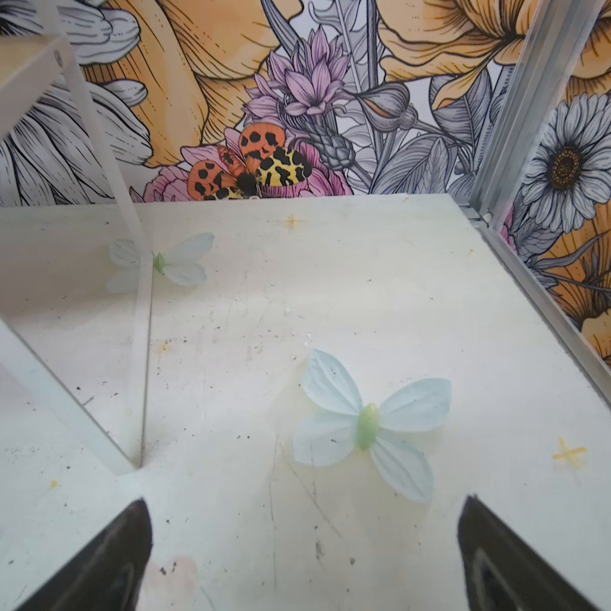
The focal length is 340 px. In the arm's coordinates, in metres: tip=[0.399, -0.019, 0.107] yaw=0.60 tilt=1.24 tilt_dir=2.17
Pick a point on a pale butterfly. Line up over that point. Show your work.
Pale butterfly: at (370, 423)
Where the gripper would land: (301, 588)
Offset right in the picture: about 0.045 m
Offset up in the picture: about 0.083 m
Picture right, in the arm's axes = (cos(yaw), sin(yaw)) = (cos(0.60), sin(0.60)) = (0.825, 0.565)
Picture up, in the arm's axes = (-sin(yaw), cos(yaw)) = (-0.565, 0.825)
Move = offset right * picture right + offset up * picture up = 0.045 * (0.825, 0.565) + 0.083 * (-0.565, 0.825) = (-0.010, 0.094) m
New position = tip + move = (0.399, -0.019) + (-0.010, 0.094) = (0.389, 0.075) m
Length of the move = sqrt((-0.010)^2 + 0.094^2) = 0.095 m
Lined up to begin with (within 0.02 m)? 0.095 >= 0.02, so no
